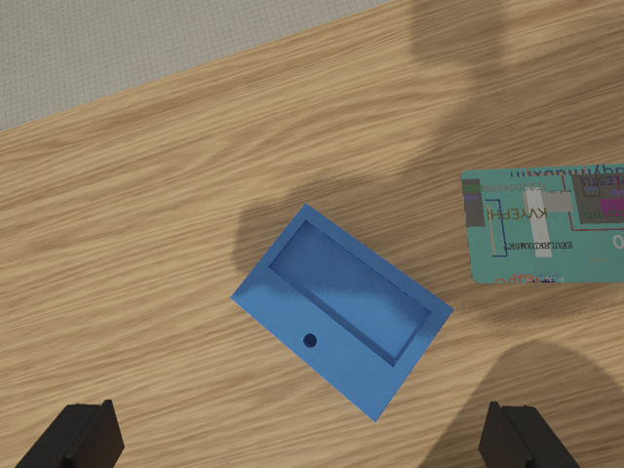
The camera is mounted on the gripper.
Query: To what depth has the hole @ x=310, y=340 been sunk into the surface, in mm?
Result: 8 mm.
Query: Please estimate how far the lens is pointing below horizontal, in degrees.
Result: 75 degrees.
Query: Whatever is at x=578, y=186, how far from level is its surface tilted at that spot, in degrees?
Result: 0 degrees.
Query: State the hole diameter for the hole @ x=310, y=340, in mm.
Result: 6 mm.
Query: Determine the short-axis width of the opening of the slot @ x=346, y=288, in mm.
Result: 27 mm.
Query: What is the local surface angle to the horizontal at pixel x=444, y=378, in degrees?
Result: 0 degrees.
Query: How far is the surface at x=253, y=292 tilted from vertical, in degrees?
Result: 90 degrees.
